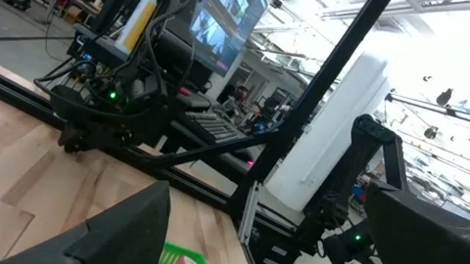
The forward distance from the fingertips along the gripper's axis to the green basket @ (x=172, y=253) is 22.9 cm.
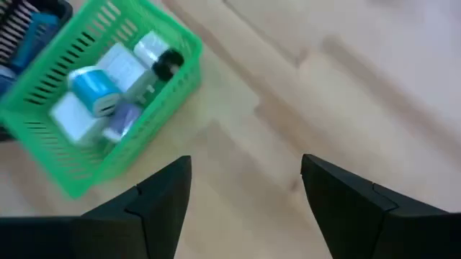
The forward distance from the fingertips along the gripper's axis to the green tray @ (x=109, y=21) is 14.2 cm.
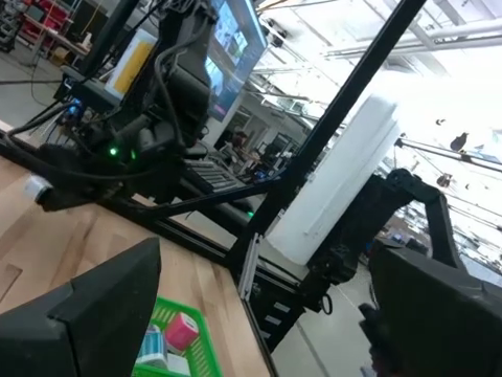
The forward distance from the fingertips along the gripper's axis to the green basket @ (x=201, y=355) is 19.3 cm.
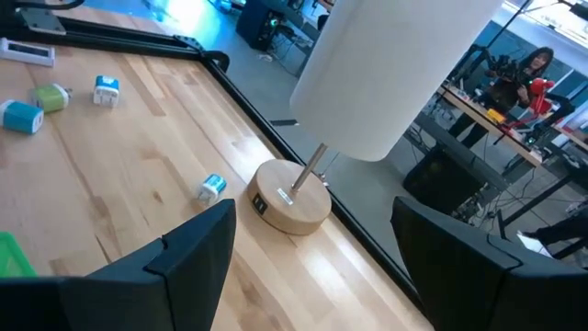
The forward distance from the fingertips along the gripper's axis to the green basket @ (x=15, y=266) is 9.3 cm.
